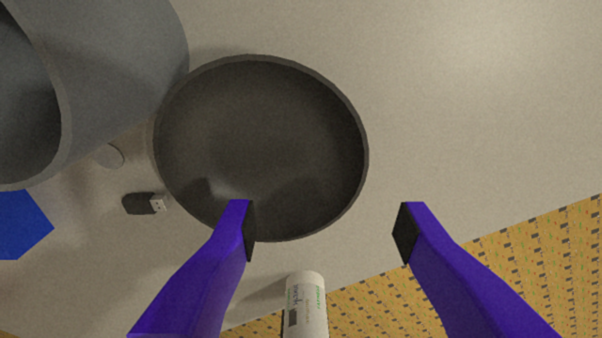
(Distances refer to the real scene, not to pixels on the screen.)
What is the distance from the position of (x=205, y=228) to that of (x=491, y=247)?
1912 mm

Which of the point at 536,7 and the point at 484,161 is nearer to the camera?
the point at 536,7

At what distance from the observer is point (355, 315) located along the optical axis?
1.956m

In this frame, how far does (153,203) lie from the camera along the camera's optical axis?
195mm

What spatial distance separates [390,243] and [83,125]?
0.795 feet

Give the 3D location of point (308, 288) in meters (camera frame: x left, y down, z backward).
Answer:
(-0.007, 0.121, -0.239)

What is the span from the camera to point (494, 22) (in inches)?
5.46

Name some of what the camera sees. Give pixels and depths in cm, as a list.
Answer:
- mug [88, 75]: 7.7 cm
- coin [108, 157]: 18.2 cm
- plug [145, 203]: 19.2 cm
- bowl [261, 145]: 17.5 cm

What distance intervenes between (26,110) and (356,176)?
0.188 meters

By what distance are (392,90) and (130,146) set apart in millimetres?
195

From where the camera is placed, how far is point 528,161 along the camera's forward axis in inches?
7.39

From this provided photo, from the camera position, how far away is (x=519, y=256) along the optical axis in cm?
158.0

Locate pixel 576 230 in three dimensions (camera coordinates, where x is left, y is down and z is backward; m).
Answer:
(-1.689, 0.378, -1.455)

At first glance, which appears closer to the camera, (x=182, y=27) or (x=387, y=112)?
(x=182, y=27)

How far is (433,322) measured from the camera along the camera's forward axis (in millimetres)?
2016

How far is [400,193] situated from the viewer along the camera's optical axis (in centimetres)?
20.4

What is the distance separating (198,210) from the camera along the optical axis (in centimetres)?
17.5
